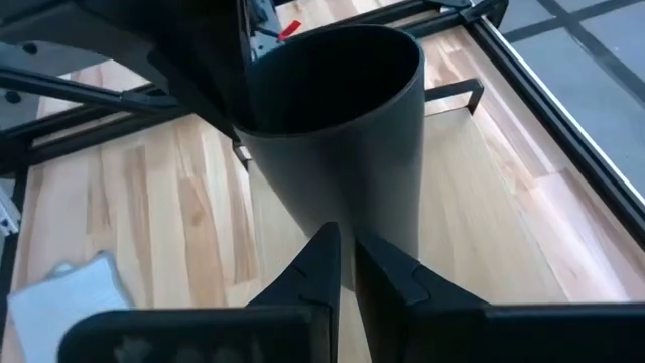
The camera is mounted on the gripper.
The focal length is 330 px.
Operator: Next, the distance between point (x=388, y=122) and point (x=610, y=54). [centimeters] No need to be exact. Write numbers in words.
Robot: Two hundred two centimetres
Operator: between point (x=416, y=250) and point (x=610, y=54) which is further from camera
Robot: Point (x=610, y=54)
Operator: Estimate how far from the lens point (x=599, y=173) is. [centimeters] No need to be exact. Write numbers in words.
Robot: Thirty-eight centimetres
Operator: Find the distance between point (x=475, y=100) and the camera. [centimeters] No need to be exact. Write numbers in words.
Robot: Twenty-seven centimetres
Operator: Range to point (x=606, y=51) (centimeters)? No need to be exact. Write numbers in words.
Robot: One hundred fifty-three centimetres
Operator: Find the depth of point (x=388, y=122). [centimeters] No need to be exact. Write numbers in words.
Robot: Ten centimetres
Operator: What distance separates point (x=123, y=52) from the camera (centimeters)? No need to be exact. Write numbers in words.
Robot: Ten centimetres
